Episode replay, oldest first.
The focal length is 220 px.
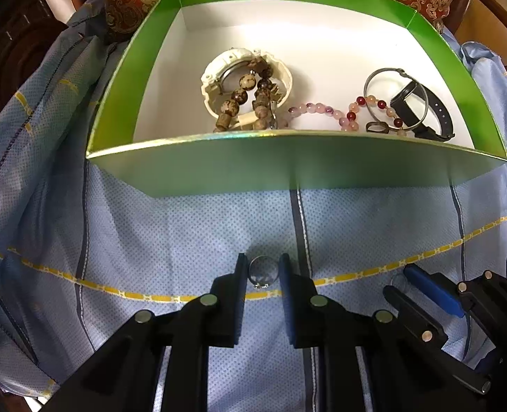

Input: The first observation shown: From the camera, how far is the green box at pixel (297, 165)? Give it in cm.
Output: 9.8
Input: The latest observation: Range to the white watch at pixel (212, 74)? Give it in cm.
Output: 12.4
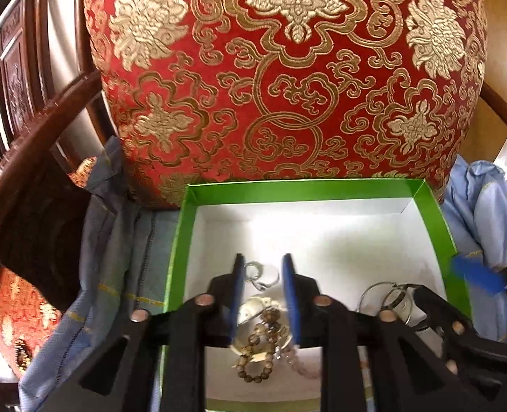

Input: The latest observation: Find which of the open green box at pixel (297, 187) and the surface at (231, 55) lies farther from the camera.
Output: open green box at pixel (297, 187)
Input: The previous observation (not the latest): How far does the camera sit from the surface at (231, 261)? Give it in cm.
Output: 13.1
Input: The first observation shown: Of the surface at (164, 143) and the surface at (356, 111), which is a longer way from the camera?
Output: surface at (356, 111)
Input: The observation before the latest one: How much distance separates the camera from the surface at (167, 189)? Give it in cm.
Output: 12.2
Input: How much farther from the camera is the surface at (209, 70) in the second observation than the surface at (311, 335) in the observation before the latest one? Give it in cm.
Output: 6.6
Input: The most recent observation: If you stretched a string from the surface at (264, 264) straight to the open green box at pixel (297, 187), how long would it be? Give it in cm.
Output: 9.1
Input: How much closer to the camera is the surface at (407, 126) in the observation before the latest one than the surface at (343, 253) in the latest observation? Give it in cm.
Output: 8.1
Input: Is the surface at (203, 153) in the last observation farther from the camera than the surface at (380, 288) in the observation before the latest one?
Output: Yes
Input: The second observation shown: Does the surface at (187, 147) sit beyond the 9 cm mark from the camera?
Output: Yes
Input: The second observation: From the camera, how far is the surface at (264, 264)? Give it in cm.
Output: 23.3
